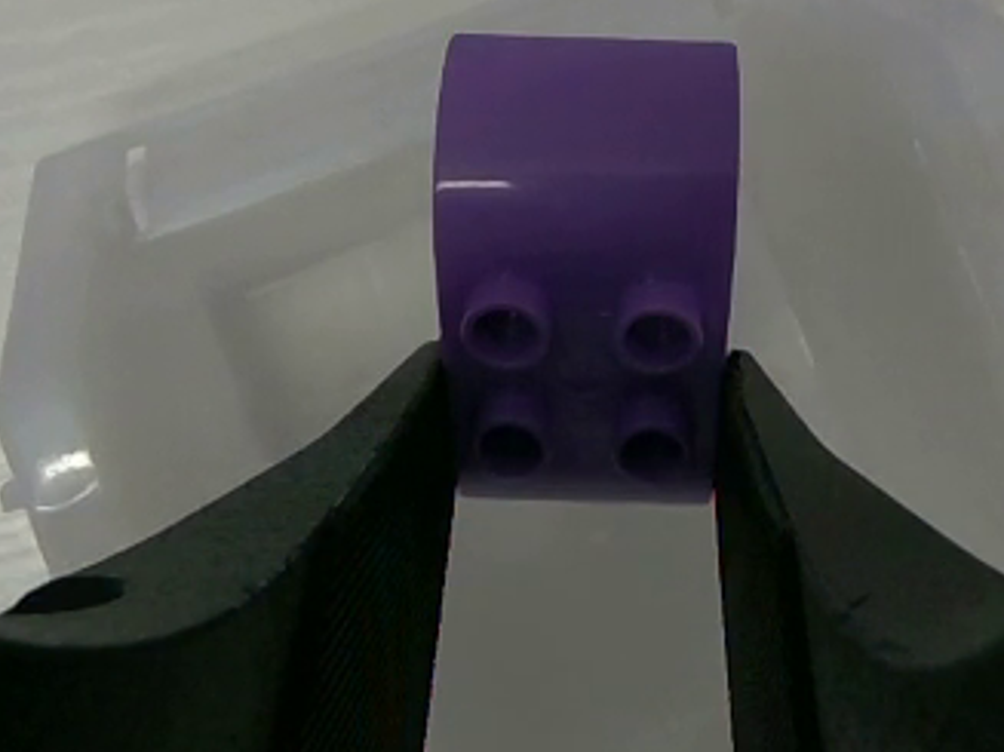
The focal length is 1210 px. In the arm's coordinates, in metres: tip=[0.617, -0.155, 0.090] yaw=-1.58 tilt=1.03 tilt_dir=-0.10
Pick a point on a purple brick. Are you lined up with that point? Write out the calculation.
Purple brick: pixel (591, 219)
Spot straight below the gripper: (586, 368)
Error right in the picture: about -0.003 m
Error up in the picture: about 0.014 m
Picture right, in the arm's axes = (cos(yaw), sin(yaw)) = (cos(-1.58), sin(-1.58)) = (-0.009, -1.000)
Picture up, in the arm's axes = (-sin(yaw), cos(yaw)) = (1.000, -0.009)
Move = error right * picture right + error up * picture up = -0.003 * (-0.009, -1.000) + 0.014 * (1.000, -0.009) = (0.014, 0.003) m
Goal = tip + move = (0.617, -0.155) + (0.014, 0.003) = (0.631, -0.152) m
Length of the move = sqrt(0.014^2 + 0.003^2) = 0.014 m
Lined up (within 0.02 m)? 0.014 < 0.02, so yes
